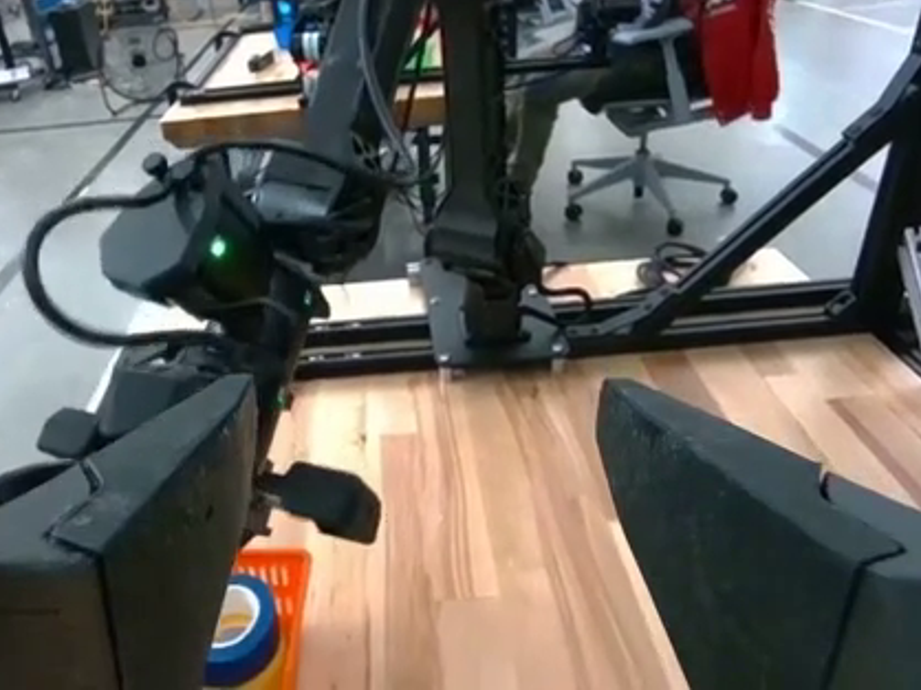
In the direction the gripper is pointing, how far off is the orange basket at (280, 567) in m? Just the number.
0.28
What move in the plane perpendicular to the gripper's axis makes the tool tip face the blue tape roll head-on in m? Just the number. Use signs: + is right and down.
-0.08, 0.26
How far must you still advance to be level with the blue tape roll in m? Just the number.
0.21
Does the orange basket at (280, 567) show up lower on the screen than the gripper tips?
Yes.
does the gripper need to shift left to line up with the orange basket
Yes.
